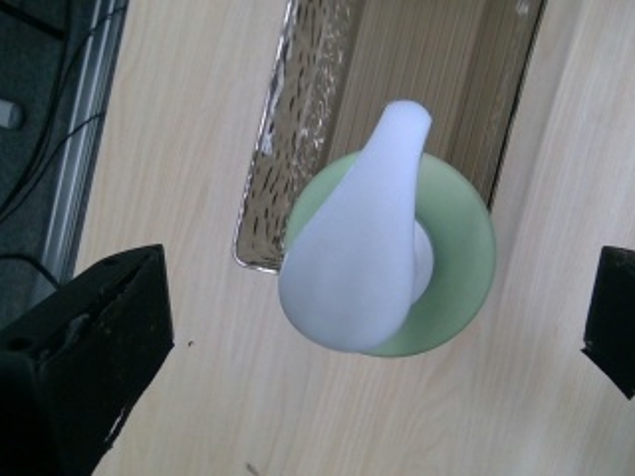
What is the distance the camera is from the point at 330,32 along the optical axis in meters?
0.343

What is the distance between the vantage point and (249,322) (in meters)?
0.378

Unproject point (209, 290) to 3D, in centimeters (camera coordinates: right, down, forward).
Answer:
(-9.5, 4.7, 38.7)

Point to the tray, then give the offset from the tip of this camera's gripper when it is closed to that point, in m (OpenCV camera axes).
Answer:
(298, 127), offset (-0.031, -0.095, 0.233)

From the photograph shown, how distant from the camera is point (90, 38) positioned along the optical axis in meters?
1.160

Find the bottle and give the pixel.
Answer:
(447,268)

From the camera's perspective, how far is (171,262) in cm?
39.5

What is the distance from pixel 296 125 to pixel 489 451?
0.297m

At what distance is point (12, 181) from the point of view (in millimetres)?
1236

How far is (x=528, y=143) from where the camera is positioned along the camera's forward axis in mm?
313

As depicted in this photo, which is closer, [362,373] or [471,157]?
[471,157]

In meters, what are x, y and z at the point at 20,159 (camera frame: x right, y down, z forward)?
(-0.822, -0.218, 1.226)

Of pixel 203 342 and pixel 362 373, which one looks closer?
pixel 362 373

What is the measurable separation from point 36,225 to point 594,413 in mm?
1350

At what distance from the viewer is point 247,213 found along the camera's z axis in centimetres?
29.5

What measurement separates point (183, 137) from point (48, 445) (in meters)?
0.359

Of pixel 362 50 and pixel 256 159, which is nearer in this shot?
pixel 256 159

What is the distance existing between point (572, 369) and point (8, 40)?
60.28 inches

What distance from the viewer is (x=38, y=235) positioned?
1219 millimetres
